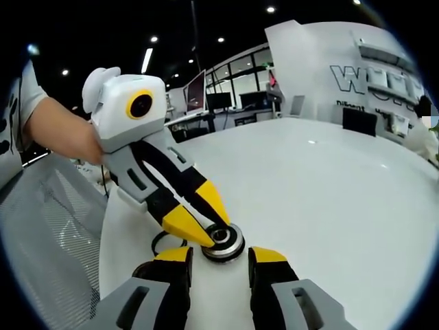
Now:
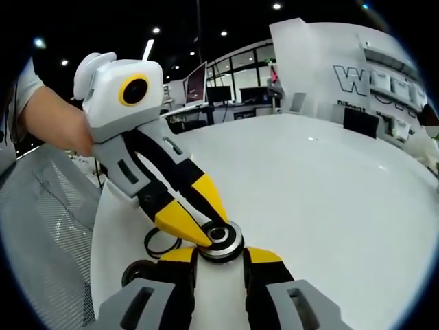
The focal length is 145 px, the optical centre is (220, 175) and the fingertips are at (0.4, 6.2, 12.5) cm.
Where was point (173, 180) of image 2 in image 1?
[178, 186]
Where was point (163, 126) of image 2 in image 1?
[168, 136]
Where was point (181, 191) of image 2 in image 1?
[186, 196]
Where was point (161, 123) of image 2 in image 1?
[166, 134]
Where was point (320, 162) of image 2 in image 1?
[320, 164]
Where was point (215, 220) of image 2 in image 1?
[217, 223]
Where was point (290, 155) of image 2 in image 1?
[290, 158]
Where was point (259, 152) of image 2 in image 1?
[260, 157]
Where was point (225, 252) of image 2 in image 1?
[227, 251]
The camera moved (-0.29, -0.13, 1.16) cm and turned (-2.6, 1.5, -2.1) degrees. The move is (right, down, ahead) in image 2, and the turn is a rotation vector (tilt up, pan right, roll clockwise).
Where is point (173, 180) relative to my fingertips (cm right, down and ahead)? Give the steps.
Match in image 1: (178, 186)
Lens distortion: small
With the camera's turn undone = (178, 186) rotated by (2.6, -1.5, 2.1) degrees = (174, 178)
Parallax in y = 178 - 180 = -2 px, too small to triangulate
Estimated depth ≈ 13.4 cm
Right of the camera ≈ -4.5 cm
Down from the camera ≈ 0.4 cm
Offset = (right, down, depth) - fingertips = (-4.5, 0.4, 13.4) - (0.4, 6.2, 12.5) = (-4.9, -5.8, 0.9) cm
Between the fingers? no
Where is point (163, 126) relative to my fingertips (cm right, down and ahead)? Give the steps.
Match in image 1: (168, 136)
Lens distortion: small
With the camera's turn undone = (168, 136) rotated by (2.6, -1.5, 2.1) degrees = (165, 126)
Parallax in x = 165 - 163 = 2 px, too small to triangulate
Estimated depth ≈ 13.6 cm
Right of the camera ≈ -5.9 cm
Down from the camera ≈ -5.1 cm
Offset = (right, down, depth) - fingertips = (-5.9, -5.1, 13.6) - (0.4, 6.2, 12.5) = (-6.3, -11.3, 1.1) cm
Between the fingers? no
